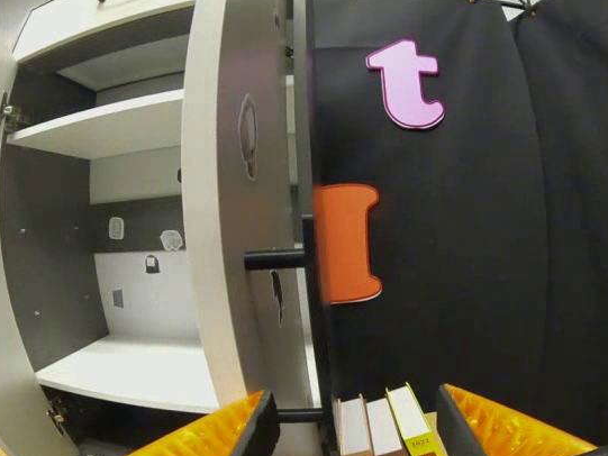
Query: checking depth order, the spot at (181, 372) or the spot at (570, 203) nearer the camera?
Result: the spot at (181, 372)
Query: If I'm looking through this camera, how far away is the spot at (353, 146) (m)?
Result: 0.432 metres
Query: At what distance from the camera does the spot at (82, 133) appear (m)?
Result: 0.220 metres
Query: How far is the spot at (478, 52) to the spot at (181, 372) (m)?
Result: 0.582 metres
